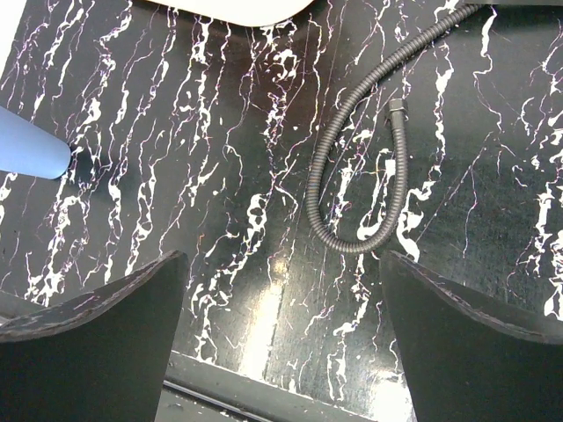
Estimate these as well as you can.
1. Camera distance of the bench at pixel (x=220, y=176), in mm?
430 mm
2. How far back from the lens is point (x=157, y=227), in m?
0.444 m
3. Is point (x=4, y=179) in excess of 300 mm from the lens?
Yes
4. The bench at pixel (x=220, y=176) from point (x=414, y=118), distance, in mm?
236 mm
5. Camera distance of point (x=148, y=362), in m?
0.110 m
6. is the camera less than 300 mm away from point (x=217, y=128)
No
